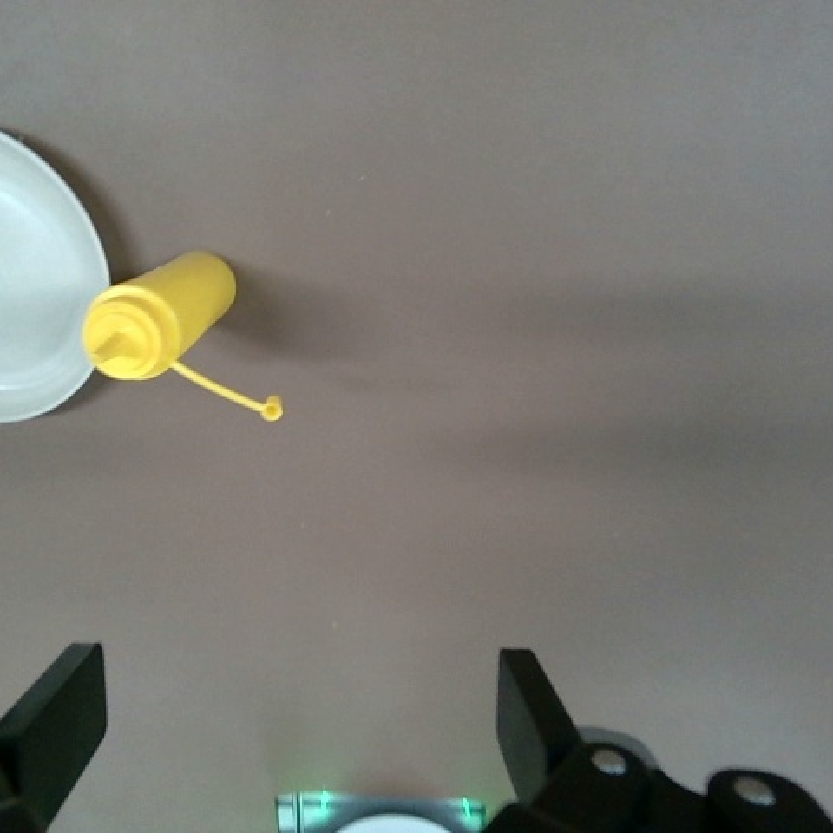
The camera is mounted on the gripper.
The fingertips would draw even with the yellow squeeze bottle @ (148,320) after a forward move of 16.4 centimetres.
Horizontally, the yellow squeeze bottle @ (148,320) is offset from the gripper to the left.
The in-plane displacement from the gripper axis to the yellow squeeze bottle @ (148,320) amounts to 8.3 centimetres left and 8.8 centimetres up.
